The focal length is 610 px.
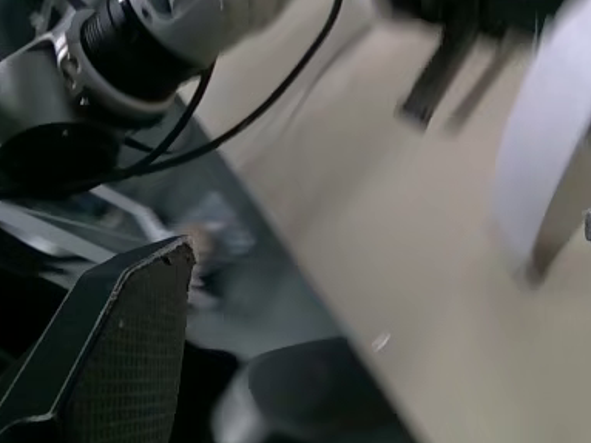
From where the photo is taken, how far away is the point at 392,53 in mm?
307

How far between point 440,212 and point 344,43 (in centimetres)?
14.9

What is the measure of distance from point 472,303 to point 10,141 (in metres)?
0.242

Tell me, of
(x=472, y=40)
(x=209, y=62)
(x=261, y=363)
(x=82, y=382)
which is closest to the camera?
(x=82, y=382)

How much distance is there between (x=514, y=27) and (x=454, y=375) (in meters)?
0.121

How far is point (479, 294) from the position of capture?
20.6 cm

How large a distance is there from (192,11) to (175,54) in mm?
28

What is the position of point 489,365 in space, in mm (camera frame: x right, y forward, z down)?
(63, 192, 47)

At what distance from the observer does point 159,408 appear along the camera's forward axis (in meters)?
0.086

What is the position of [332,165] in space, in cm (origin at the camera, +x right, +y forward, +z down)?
(1.9, 30.3, -2.8)

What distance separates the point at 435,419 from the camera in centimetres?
19.9

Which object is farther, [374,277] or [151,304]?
[374,277]

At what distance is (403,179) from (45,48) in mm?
200

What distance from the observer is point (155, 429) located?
8.4 centimetres

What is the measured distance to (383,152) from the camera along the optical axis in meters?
0.278

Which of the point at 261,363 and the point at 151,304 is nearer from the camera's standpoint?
the point at 151,304

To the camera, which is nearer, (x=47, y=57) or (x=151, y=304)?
(x=151, y=304)

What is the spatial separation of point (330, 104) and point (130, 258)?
253 millimetres

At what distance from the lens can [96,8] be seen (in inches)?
11.90

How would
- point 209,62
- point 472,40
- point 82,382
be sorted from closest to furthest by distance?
point 82,382 → point 472,40 → point 209,62

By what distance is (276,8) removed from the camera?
28.2 cm

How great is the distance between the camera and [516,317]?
0.192 meters

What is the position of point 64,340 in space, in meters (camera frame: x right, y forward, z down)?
(-0.026, 0.071, 0.013)
